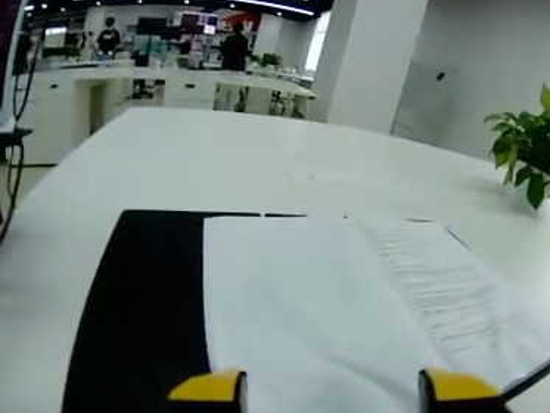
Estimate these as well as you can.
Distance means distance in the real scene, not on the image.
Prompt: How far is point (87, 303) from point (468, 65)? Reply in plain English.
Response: Estimated: 352.1 cm.

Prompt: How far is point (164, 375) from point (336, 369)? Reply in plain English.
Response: Estimated: 12.5 cm.

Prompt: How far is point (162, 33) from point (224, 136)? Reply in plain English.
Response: Estimated: 519.4 cm.

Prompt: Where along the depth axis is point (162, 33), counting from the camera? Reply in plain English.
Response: Looks like 460.9 cm.

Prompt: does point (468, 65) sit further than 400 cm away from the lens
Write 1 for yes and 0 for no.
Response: 0

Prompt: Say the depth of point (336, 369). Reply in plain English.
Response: I'd say 20.0 cm.

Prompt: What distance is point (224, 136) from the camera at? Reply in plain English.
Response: Roughly 73.6 cm from the viewpoint.

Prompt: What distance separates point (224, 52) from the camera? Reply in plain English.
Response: 405.1 cm.

